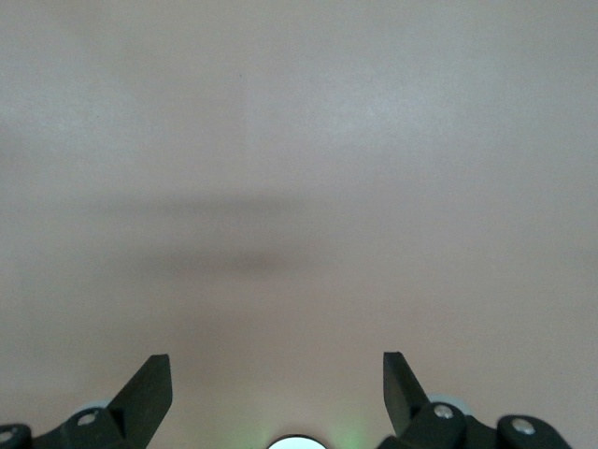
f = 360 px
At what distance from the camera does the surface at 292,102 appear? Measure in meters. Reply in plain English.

The distance from the camera to the surface at 292,102 is 0.58 meters.

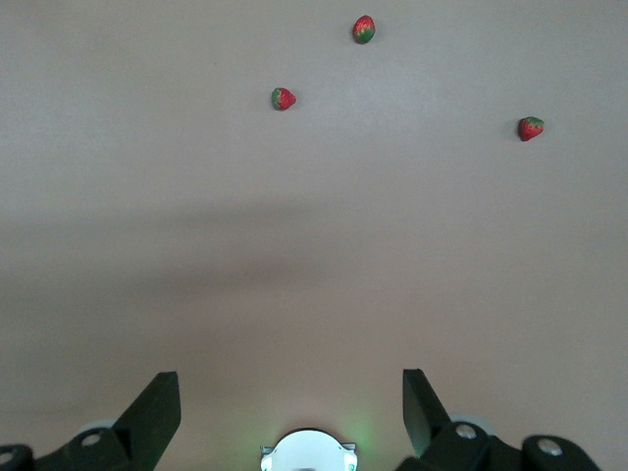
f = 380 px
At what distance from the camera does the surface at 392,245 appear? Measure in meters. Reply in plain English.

The distance from the camera to the surface at 392,245 is 0.65 meters.

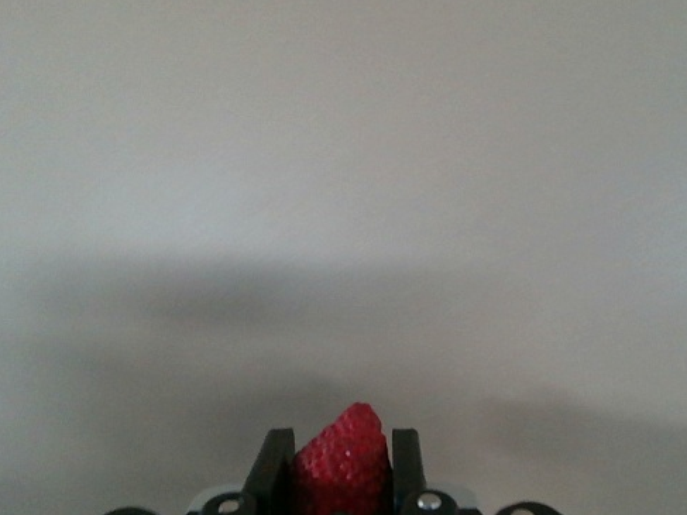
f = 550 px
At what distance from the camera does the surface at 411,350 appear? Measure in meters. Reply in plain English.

The distance from the camera to the surface at 411,350 is 0.26 meters.

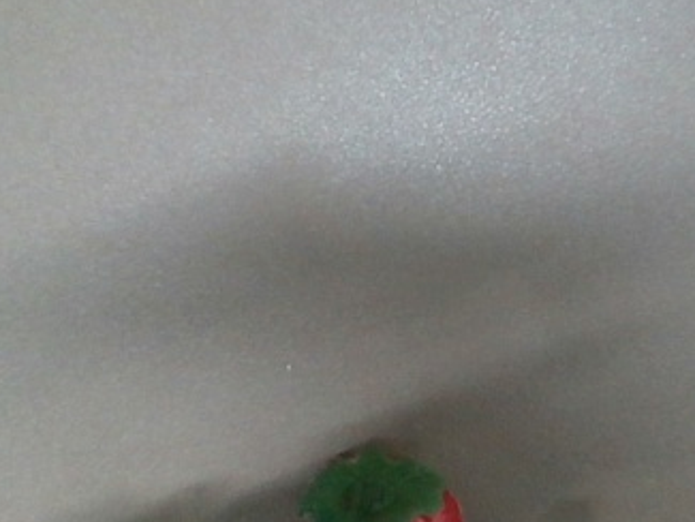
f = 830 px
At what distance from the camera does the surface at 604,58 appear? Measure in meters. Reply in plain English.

The distance from the camera to the surface at 604,58 is 0.16 meters.

